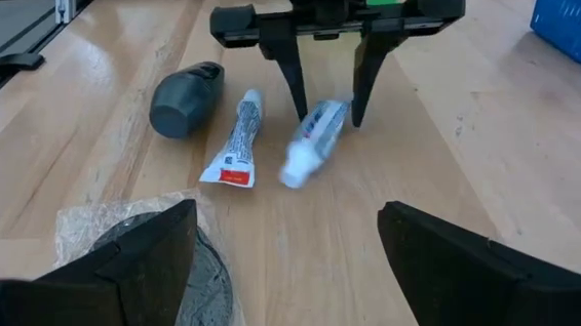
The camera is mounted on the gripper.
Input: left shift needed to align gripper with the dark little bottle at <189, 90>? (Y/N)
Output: Y
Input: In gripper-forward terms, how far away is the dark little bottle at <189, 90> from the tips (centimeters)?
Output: 15.8 cm
